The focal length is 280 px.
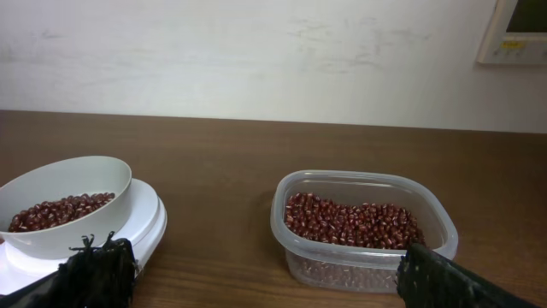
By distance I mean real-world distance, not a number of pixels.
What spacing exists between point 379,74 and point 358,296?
0.440m

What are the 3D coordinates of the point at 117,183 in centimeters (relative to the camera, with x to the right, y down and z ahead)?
(-17.5, 3.4, 31.5)

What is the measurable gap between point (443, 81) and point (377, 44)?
0.510 feet

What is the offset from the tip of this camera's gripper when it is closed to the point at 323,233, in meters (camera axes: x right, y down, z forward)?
(0.052, 0.043, 0.178)

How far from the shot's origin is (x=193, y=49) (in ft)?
1.876

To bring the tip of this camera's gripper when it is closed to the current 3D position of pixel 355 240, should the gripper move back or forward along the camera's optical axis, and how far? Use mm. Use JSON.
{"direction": "forward", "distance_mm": 184}

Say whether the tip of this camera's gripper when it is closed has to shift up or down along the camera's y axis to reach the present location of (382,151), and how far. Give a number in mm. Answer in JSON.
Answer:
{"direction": "up", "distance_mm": 39}

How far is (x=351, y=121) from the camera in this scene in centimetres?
61.1

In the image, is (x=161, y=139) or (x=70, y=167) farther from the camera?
(x=161, y=139)

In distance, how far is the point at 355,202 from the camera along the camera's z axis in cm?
31.7

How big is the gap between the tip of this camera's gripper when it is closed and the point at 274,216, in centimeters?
15.8

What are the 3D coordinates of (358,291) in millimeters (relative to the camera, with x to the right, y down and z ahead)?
(83, 131, 261)

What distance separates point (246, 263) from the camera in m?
0.294

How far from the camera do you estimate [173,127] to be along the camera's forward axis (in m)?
0.597

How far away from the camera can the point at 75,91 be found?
643 millimetres

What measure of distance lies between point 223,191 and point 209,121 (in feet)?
0.849

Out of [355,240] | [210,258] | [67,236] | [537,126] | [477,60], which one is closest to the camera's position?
[67,236]

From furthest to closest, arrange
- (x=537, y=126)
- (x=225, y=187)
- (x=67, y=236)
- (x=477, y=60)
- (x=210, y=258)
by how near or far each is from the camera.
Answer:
(x=537, y=126), (x=477, y=60), (x=225, y=187), (x=210, y=258), (x=67, y=236)

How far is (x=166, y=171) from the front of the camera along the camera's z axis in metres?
0.447

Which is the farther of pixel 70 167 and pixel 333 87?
pixel 333 87

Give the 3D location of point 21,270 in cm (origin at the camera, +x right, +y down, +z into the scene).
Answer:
(-22.3, 10.5, 24.7)

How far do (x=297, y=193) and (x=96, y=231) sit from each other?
0.198 m

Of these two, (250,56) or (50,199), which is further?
(250,56)

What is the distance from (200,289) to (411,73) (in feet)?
1.758

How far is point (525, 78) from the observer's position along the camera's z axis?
533 mm

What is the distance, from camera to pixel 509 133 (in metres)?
0.579

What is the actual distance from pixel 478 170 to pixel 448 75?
204 millimetres
